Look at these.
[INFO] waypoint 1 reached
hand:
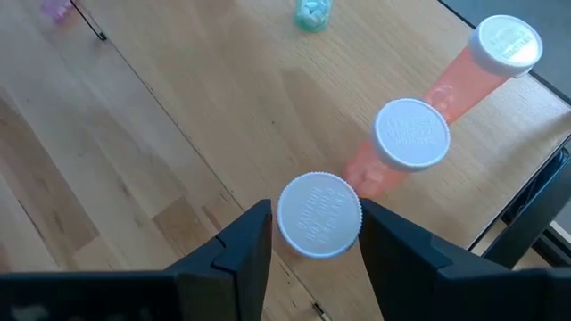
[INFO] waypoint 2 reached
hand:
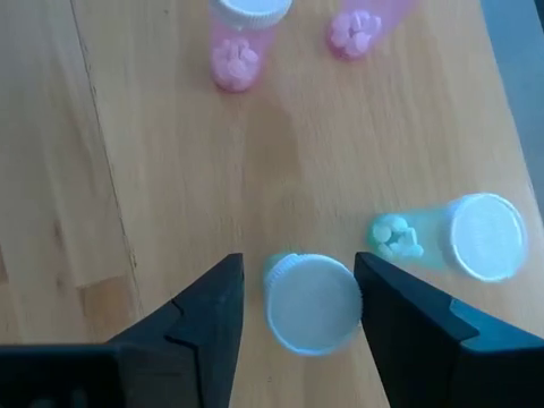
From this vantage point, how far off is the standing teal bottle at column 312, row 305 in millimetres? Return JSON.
{"estimate_mm": 95}
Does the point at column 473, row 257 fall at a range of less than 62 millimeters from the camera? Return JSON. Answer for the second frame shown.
{"estimate": false}
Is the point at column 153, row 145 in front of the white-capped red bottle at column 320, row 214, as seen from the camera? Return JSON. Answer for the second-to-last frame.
{"estimate": false}
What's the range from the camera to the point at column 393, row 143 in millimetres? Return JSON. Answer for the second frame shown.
{"estimate_mm": 176}
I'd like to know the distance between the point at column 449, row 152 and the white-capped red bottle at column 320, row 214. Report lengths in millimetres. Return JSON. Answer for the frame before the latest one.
{"estimate_mm": 116}
